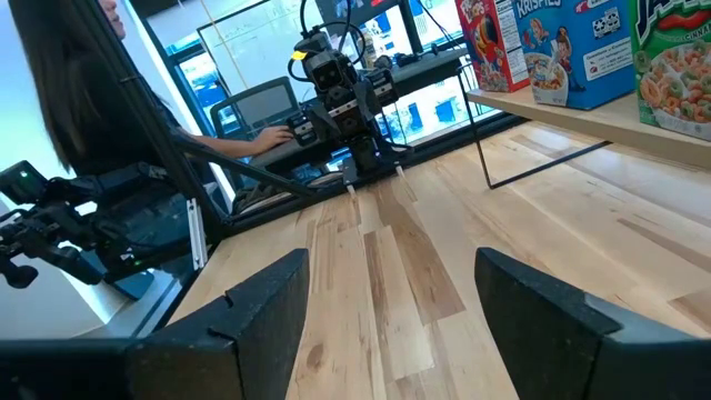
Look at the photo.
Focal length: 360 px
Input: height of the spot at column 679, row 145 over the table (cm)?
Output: Its height is 14.5 centimeters.
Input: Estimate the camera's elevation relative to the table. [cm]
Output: It's 24.2 centimeters up.
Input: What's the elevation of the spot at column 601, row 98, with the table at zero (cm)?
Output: Its height is 15.4 centimeters.
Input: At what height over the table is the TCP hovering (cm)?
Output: The drop is 18.4 centimeters.
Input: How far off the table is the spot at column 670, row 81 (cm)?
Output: It's 17.6 centimeters up.
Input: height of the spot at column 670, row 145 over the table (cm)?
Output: Its height is 14.4 centimeters.
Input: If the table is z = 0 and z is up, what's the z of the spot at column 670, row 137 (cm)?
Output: It's 14.8 centimeters up.
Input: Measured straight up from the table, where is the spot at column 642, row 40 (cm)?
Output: Its height is 19.7 centimeters.
